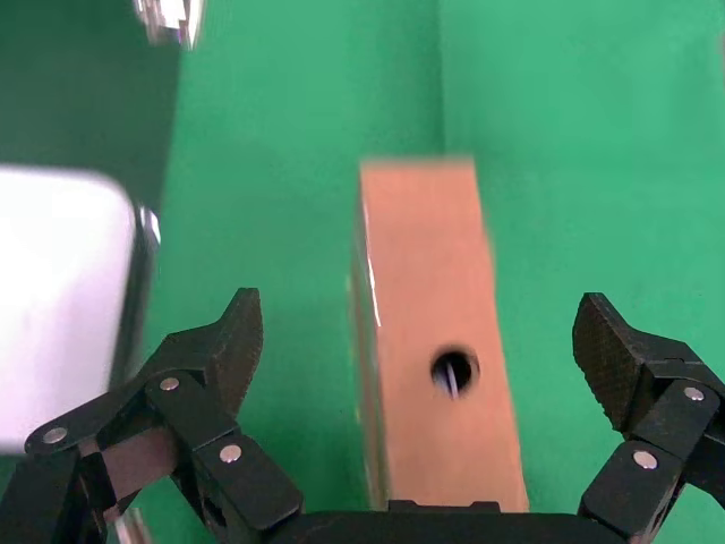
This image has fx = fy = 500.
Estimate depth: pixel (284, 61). 0.549m.
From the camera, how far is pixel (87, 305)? 0.497m.
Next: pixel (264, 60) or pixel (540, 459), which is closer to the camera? Pixel (540, 459).
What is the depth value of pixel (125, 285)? 0.499m.
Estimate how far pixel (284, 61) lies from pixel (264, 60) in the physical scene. 0.023m.
